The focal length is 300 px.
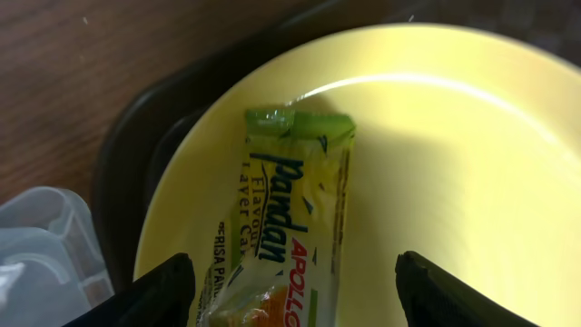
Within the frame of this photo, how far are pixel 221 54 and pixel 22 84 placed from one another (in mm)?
105

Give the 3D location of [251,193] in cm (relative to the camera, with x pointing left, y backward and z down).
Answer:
(1.5, -10.9, 1.1)

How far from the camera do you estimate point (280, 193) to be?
0.110 metres

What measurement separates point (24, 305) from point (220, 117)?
0.119m

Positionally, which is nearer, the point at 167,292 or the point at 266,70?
the point at 167,292

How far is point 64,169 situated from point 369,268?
14.4 cm

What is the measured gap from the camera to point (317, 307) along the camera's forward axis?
10.6 centimetres

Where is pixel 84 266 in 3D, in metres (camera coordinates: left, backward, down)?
(0.087, -0.122, 0.043)

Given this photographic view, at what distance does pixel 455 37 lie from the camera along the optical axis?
101 millimetres

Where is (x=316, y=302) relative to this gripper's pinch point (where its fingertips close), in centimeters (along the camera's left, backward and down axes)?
(-0.9, -1.1, 1.6)

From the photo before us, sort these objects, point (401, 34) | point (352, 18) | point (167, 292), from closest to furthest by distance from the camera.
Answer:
point (167, 292)
point (401, 34)
point (352, 18)

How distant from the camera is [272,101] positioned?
11.3cm

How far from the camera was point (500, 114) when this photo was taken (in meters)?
0.108

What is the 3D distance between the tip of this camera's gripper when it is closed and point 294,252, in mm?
12

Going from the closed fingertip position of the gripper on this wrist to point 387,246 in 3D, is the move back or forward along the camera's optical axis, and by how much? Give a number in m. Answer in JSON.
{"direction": "forward", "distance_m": 0.019}

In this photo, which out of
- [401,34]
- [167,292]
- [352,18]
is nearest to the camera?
[167,292]

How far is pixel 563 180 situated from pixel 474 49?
0.190 feet

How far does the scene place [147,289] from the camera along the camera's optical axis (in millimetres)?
71

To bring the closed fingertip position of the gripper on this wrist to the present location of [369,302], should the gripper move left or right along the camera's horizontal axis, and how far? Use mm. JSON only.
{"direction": "right", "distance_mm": 30}

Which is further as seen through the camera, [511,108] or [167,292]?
[511,108]

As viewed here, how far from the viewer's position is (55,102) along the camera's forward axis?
0.469 ft

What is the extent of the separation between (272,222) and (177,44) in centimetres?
9.7

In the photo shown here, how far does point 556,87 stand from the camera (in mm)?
99

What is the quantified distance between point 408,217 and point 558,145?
0.058 metres

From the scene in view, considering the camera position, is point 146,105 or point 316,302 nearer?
point 316,302

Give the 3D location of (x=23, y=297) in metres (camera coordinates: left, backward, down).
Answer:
(0.116, -0.125, 0.057)

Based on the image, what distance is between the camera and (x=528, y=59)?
0.098 metres
